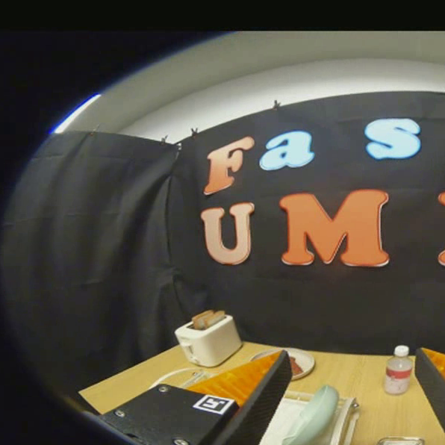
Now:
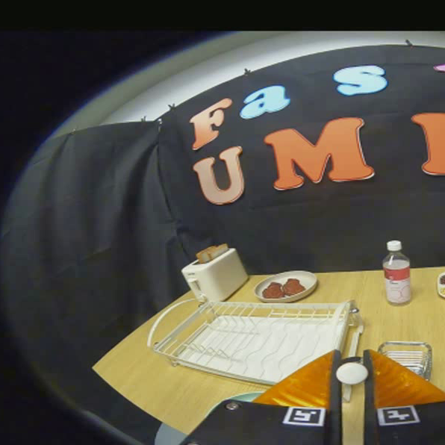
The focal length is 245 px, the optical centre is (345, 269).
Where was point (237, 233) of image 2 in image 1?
[235, 296]
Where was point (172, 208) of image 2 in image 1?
[173, 252]
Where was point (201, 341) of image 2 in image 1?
hidden
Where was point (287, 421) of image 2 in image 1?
on the gripper
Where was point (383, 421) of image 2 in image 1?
on the gripper
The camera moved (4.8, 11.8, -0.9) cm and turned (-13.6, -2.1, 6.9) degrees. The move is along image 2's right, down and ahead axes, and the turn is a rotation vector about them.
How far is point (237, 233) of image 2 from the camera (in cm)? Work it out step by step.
Same point in image 1: (235, 296)
Lens distortion: too large to triangulate
Depth by eye ~ 88.3 cm
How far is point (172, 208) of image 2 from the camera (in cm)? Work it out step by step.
Same point in image 1: (173, 252)
Lens distortion: too large to triangulate
Depth by eye ~ 92.0 cm
